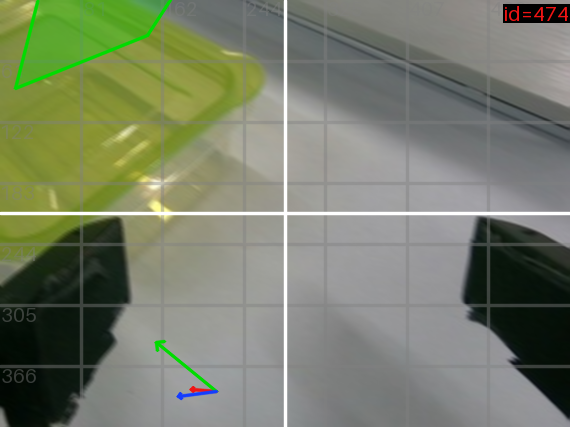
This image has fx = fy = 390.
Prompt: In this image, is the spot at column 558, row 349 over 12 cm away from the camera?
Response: No

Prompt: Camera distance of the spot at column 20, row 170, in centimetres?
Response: 18.8

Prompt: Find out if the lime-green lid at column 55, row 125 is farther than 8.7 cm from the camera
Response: Yes

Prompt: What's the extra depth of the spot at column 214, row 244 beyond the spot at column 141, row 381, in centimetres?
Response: 2.8

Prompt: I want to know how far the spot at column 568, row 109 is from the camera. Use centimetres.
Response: 17.8

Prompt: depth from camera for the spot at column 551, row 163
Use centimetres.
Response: 18.0

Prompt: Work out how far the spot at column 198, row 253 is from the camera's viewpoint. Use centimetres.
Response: 16.1

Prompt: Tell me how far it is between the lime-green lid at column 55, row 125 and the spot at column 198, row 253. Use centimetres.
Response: 11.9

